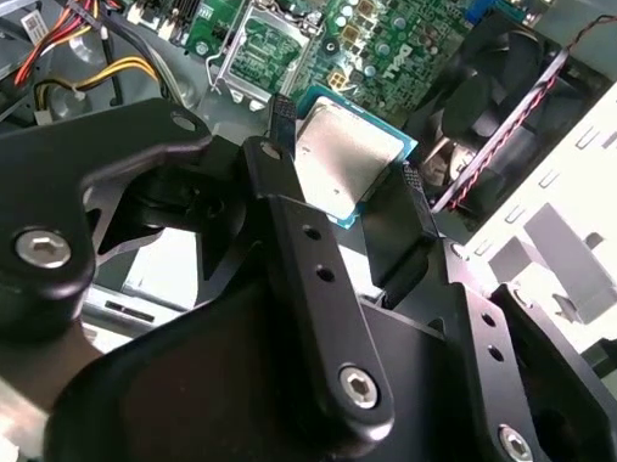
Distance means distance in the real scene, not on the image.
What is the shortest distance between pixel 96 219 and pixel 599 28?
229mm

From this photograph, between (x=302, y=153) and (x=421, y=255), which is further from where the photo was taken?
(x=302, y=153)

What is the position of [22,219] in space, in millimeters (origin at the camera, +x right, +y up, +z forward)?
(-40, 2, 67)

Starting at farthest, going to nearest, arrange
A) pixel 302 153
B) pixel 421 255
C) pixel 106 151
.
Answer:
pixel 302 153, pixel 421 255, pixel 106 151

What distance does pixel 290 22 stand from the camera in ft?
1.043

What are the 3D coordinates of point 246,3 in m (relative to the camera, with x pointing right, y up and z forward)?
(-0.040, 0.146, 0.311)

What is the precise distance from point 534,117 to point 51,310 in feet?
0.703

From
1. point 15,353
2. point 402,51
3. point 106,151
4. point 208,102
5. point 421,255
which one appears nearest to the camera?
point 15,353

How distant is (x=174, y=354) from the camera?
6.6 centimetres

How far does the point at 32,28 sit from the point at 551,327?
0.319 metres

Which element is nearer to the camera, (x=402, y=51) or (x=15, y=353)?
(x=15, y=353)

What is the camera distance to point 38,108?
34.3 centimetres

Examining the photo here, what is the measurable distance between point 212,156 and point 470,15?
0.273 m

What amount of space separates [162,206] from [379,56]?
269 millimetres

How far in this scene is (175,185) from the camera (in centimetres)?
10.7

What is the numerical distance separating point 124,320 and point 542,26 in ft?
0.959

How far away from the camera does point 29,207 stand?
0.069m

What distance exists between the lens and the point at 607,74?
0.656 feet

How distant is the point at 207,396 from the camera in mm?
63

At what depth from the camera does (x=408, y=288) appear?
129mm

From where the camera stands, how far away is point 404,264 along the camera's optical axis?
0.442 ft

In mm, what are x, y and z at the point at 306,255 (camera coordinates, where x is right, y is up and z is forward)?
(0, -4, 85)
